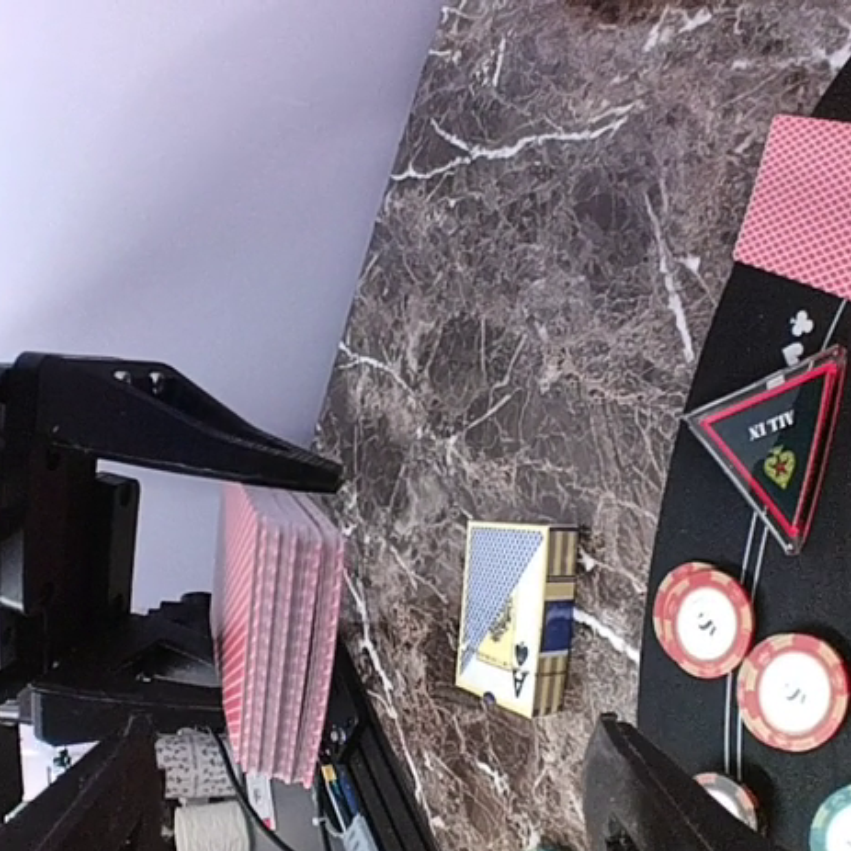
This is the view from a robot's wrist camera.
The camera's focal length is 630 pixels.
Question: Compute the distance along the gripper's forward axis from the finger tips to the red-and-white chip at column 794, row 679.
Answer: Roughly 0.052m

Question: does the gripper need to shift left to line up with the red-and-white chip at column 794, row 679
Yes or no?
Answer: No

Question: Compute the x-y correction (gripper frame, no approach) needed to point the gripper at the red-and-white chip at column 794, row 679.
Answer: 0.137m to the right, then 0.052m down

